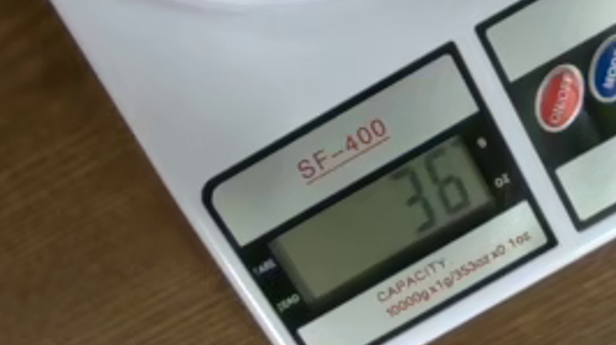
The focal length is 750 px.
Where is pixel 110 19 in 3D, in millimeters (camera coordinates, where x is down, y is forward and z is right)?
(-33, 175, -42)

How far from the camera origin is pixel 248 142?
17.7 cm

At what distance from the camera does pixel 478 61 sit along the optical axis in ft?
0.56

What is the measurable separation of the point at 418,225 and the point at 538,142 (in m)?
0.04

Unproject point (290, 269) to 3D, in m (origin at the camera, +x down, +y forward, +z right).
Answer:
(0.023, 0.182, -0.004)

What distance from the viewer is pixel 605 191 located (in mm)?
176

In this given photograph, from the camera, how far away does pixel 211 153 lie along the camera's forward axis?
0.18 m

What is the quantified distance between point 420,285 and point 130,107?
0.08 m

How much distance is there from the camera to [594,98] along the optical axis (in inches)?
6.78

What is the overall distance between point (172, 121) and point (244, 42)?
0.95 inches

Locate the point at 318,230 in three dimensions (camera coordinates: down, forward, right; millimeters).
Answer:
(14, 181, 3)

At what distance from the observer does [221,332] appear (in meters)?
0.21

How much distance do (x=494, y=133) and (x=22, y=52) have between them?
12.1cm

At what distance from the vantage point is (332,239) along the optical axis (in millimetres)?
181

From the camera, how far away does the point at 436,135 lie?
0.575 ft

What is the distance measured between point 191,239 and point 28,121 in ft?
0.17

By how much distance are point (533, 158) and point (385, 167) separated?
1.40 inches

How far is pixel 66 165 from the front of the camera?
20.7 cm

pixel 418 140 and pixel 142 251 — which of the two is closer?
pixel 418 140

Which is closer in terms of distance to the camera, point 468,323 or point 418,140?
point 418,140
